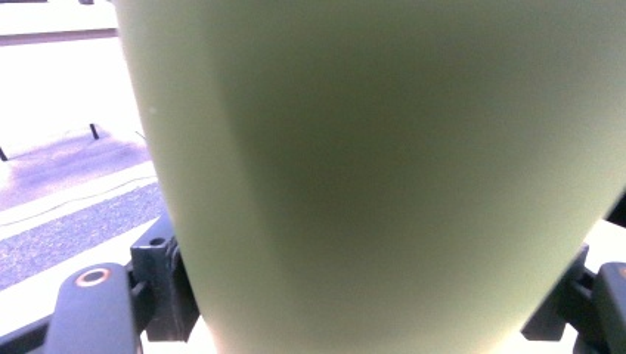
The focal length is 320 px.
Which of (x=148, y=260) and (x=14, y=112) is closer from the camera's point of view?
(x=148, y=260)

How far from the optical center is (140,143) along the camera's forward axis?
1.907 meters

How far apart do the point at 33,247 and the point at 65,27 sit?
81.6 centimetres

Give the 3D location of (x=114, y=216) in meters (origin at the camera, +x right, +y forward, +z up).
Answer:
(-0.853, 1.367, -0.167)

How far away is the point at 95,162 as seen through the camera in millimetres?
1698

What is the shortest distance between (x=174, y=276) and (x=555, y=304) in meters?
0.086

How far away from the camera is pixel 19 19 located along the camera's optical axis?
1.020 m

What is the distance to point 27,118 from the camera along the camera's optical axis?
113.0 cm

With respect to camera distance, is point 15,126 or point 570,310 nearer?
point 570,310

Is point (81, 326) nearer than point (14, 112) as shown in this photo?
Yes

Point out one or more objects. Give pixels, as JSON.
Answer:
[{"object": "bottle", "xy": [384, 177]}]

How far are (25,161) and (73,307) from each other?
2190 mm

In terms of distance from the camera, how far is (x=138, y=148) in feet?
6.108

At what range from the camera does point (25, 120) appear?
112.8 centimetres

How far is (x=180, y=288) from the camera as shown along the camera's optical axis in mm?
73

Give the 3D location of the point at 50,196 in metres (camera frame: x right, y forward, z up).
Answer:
(-1.198, 1.451, -0.090)

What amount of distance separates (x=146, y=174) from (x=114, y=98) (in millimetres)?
432

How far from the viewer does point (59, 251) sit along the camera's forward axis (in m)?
1.183
